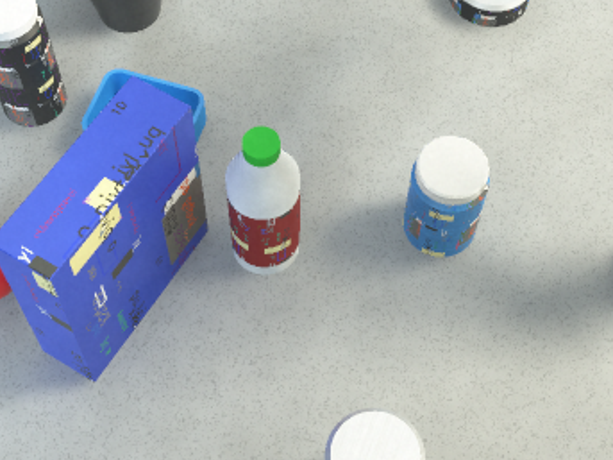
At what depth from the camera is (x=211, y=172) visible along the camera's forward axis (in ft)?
3.500

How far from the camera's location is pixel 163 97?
861mm

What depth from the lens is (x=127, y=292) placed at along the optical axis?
3.062 ft

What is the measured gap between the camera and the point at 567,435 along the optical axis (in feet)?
3.116

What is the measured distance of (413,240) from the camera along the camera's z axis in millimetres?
1018

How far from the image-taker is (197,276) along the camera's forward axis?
1.016 meters

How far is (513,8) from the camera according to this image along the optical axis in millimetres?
1125

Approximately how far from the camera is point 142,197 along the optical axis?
0.862 m
